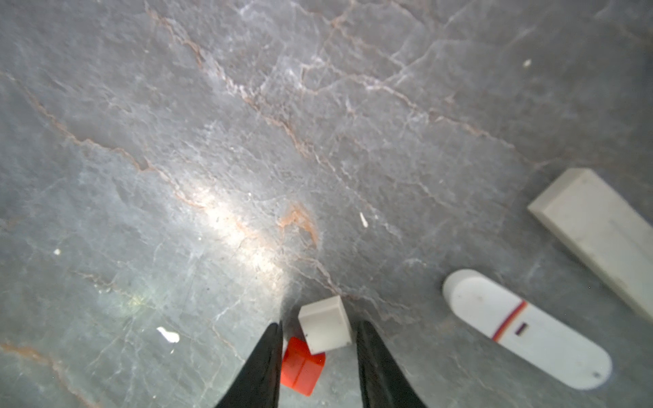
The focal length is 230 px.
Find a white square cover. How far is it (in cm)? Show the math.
Position in the image: (324, 328)
Opposite edges: (303, 332), (348, 318)
Apparent span = √((348 − 303)² + (332 − 318)²) = 47 px
Actual span ≈ 1.9 cm
Depth = focal length × actual span ÷ apparent span = 230 × 1.9 ÷ 47 = 9.3 cm
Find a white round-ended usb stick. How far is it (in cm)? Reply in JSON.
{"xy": [526, 328], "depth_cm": 8.0}
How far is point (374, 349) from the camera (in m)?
0.076
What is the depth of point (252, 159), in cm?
9.0
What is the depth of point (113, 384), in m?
0.118
